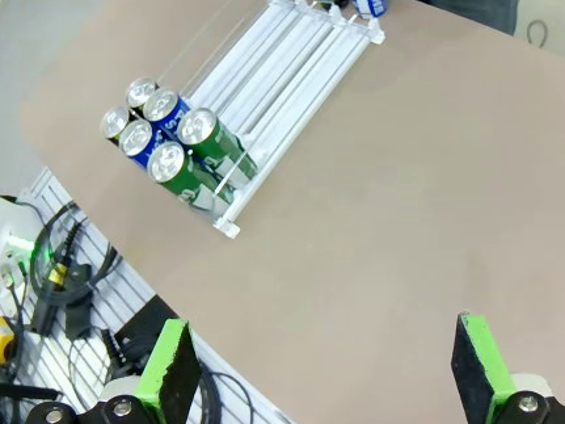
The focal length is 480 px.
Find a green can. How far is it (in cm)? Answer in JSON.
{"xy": [172, 166], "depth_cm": 53.6}
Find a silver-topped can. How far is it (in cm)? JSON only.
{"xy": [117, 118], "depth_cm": 62.2}
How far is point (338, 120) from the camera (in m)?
0.669
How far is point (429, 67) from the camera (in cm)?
66.5
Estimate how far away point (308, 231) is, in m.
0.611
